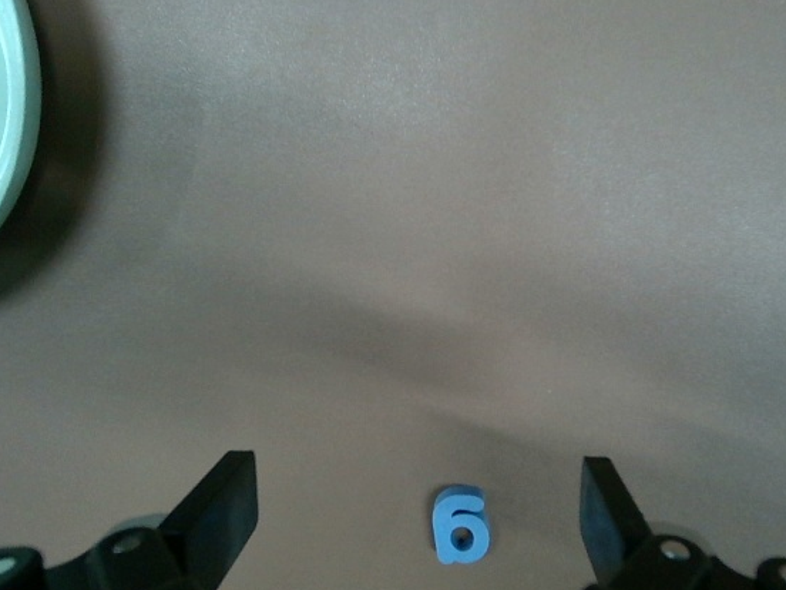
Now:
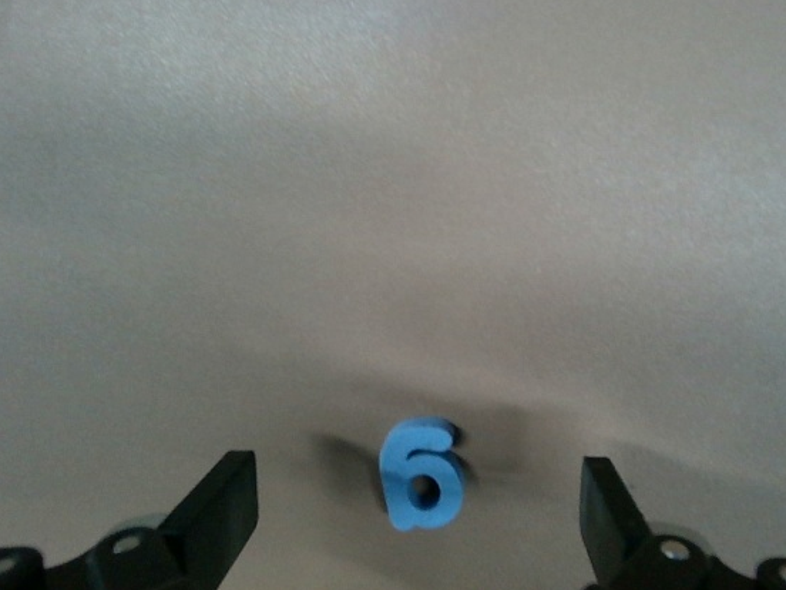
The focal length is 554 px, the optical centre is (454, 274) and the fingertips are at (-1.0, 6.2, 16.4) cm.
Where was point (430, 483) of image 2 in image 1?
[466, 532]
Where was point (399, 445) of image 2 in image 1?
[446, 506]
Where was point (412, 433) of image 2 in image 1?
[455, 499]
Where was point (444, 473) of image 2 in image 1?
[477, 525]
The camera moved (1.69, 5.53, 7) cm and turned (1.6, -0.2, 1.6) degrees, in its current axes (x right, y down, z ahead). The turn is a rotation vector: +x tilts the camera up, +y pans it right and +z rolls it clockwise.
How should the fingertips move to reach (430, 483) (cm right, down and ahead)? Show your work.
Match in image 1: (466, 532)
Lens distortion: small
Corrected for the turn = (466, 532) rotated by (-1.6, 0.2, -1.6) degrees = (476, 551)
Shift in y = 551 - 483 = 68 px
Pixels from centre = 551 - 274 = 277 px
Depth = (focal length * move down - pixels from centre * move ahead) / shift = (554 * 5.53 - 277 * 7) / 68 = (3063.62 - 1939) / 68 = 1124.62 / 68 = 16.5 cm
Right of the camera = (x - centre x) * depth / focal length = (430 - 454) * 16.5 / 554 = -0.7 cm
Down from the camera = (y - centre y) * depth / focal length = (483 - 274) * 16.5 / 554 = 6.2 cm
From the fingertips = (right, down, depth) - fingertips = (-0.7, 6.2, 16.5) - (-1.0, 6.2, 16.4) = (0.3, 0.0, 0.1) cm
Between the fingers? yes
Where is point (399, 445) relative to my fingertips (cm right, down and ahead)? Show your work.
Match in image 1: (446, 506)
Lens distortion: small
Corrected for the turn = (446, 506) rotated by (-1.6, 0.2, -1.6) degrees = (455, 525)
Shift in y = 525 - 445 = 80 px
Pixels from centre = 525 - 274 = 251 px
Depth = (focal length * move down - pixels from centre * move ahead) / shift = (554 * 5.53 - 251 * 7) / 80 = (3063.62 - 1757) / 80 = 1306.62 / 80 = 16.3 cm
Right of the camera = (x - centre x) * depth / focal length = (399 - 454) * 16.3 / 554 = -1.6 cm
Down from the camera = (y - centre y) * depth / focal length = (445 - 274) * 16.3 / 554 = 5.0 cm
From the fingertips = (right, down, depth) - fingertips = (-1.6, 5.0, 16.3) - (-1.0, 6.2, 16.4) = (-0.6, -1.2, -0.1) cm
Between the fingers? maybe
